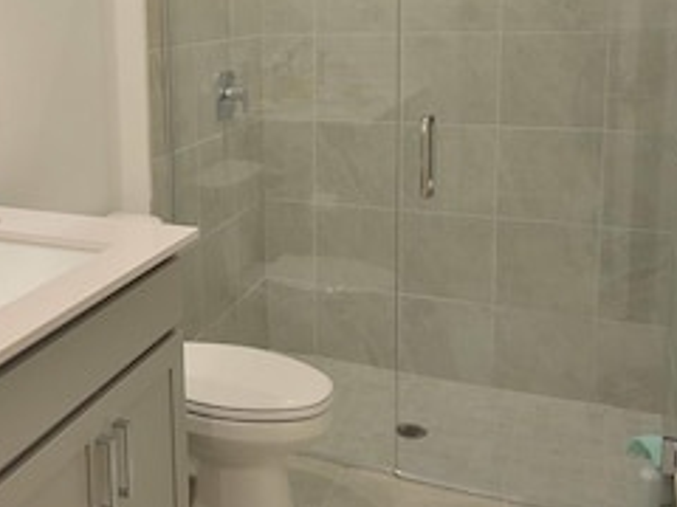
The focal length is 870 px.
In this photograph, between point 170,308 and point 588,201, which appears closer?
point 170,308

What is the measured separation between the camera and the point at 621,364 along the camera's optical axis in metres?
3.15

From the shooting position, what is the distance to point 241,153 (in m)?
3.06

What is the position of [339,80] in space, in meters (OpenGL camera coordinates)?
(0.00, 0.60, -3.02)

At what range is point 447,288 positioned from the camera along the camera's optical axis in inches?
126

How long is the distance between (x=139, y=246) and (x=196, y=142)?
1.16m

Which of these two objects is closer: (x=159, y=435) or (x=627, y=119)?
(x=159, y=435)

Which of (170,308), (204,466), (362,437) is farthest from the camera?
(362,437)

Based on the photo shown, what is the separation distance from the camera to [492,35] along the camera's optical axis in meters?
2.91

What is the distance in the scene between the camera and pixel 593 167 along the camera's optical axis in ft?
9.81

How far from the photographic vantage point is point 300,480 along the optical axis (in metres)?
2.69

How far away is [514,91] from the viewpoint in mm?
2961

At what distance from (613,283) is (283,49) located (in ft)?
4.30

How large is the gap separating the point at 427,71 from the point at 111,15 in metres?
1.13

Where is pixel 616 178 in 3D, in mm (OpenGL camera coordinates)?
(842, 252, -2979)

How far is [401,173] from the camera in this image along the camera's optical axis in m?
3.04

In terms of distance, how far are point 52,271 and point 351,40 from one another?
1.61 metres

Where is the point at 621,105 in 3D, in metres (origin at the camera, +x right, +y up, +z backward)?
(0.85, 0.47, -2.90)

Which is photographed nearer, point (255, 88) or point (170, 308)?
point (170, 308)

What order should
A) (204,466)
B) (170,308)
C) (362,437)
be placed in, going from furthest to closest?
(362,437)
(204,466)
(170,308)

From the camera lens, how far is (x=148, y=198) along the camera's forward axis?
2.46 meters

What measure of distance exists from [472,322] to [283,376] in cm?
108

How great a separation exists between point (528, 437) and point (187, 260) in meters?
1.19
